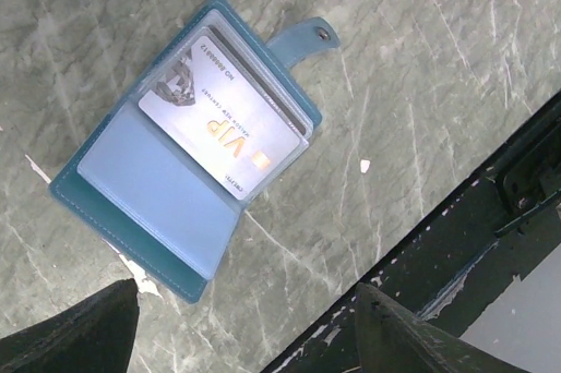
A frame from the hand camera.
how far is the pale VIP card in front of gripper along the direction its pointing
Answer in m.
0.149 metres.
Could you tell me how far to the left or right the pale VIP card is from the fingers? Answer in m.
0.031 metres to the left.
